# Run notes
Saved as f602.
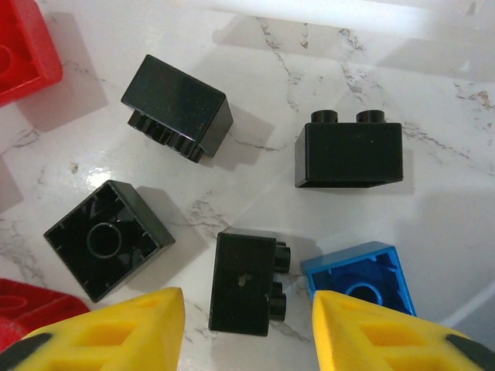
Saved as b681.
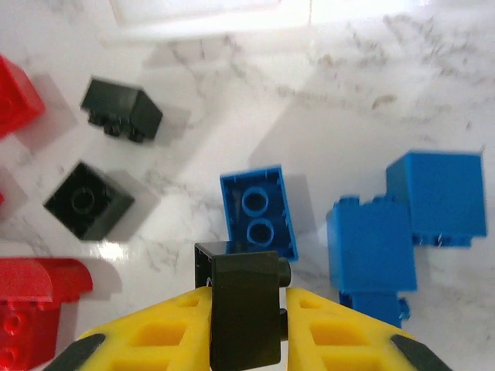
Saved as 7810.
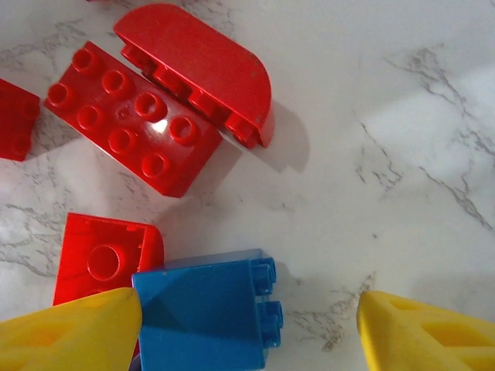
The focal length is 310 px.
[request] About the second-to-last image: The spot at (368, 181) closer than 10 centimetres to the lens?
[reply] No.
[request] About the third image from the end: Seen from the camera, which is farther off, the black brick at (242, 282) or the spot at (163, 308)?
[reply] black brick at (242, 282)
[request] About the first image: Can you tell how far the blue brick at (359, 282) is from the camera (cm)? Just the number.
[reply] 10.6
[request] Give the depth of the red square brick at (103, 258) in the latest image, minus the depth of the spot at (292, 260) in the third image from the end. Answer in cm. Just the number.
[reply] -2.0
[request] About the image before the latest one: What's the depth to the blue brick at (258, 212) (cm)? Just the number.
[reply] 15.1
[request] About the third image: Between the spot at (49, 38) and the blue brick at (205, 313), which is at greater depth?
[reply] spot at (49, 38)
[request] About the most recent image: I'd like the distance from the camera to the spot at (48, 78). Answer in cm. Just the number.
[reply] 14.1
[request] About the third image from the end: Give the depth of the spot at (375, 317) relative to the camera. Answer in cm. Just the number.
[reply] 7.2
